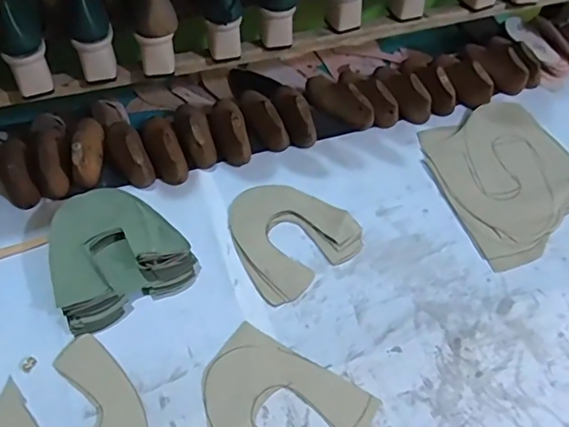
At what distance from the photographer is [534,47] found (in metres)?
0.978

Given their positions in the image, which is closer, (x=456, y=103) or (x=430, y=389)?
(x=430, y=389)

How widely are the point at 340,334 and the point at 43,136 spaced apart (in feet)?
1.811

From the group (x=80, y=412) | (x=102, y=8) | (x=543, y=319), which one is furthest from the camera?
(x=102, y=8)

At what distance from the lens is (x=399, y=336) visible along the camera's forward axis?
2.109 ft

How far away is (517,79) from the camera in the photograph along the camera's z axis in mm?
907

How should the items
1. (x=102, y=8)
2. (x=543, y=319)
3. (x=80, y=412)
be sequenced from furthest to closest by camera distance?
(x=102, y=8), (x=543, y=319), (x=80, y=412)

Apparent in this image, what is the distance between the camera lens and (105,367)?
600 millimetres

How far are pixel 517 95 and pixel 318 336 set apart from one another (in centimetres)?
57.7

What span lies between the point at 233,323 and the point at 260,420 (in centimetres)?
12.1

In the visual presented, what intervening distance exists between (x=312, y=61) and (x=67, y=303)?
31.18 inches

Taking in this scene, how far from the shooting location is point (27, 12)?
68.2 cm

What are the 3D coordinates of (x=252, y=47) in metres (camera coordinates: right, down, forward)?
(-0.051, -0.259, 0.809)

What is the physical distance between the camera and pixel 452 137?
84.5cm

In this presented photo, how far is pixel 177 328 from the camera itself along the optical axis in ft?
2.088

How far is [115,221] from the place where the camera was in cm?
68.1

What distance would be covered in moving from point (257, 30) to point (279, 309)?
427mm

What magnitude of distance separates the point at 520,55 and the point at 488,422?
0.610m

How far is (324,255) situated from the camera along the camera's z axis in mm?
710

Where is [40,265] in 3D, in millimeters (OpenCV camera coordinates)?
(-332, 71, 684)

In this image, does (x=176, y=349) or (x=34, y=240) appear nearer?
(x=176, y=349)

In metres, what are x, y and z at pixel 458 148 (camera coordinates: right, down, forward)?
(0.271, -0.102, 0.829)
